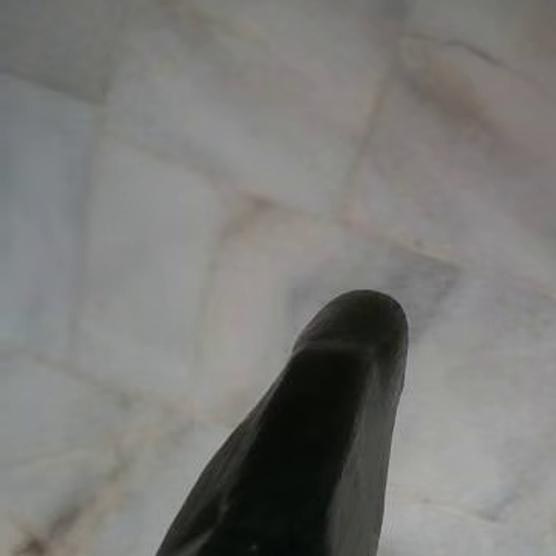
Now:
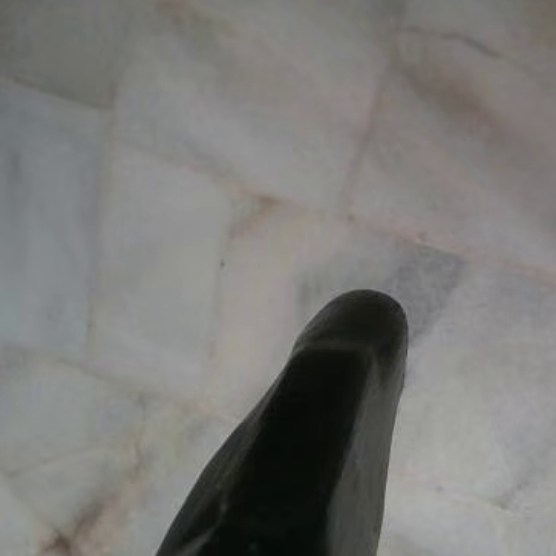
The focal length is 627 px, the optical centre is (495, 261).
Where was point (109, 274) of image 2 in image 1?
[95, 272]
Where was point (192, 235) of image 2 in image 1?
[182, 235]
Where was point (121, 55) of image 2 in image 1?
[116, 50]
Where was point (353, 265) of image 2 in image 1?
[346, 271]
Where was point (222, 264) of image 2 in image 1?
[213, 265]
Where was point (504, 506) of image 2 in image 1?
[492, 519]
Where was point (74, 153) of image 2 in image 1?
[63, 148]
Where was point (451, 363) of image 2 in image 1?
[442, 373]
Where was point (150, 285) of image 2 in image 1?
[138, 285]
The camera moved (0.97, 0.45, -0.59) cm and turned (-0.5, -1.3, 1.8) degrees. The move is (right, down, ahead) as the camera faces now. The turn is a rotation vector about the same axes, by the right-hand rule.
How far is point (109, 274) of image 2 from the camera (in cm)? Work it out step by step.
Same point in image 1: (95, 272)
Lens distortion: small
With the camera's turn undone = (95, 272) rotated by (0.5, 1.3, -1.8) degrees = (115, 279)
Parallax in x = 115 - 109 = 6 px, too small to triangulate
Depth ≈ 69.9 cm
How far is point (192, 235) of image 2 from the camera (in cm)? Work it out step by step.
Same point in image 1: (182, 235)
Lens distortion: small
With the camera's turn undone = (182, 235) rotated by (0.5, 1.3, -1.8) degrees = (199, 239)
Parallax in x = 199 - 192 = 7 px, too small to triangulate
Depth ≈ 68.0 cm
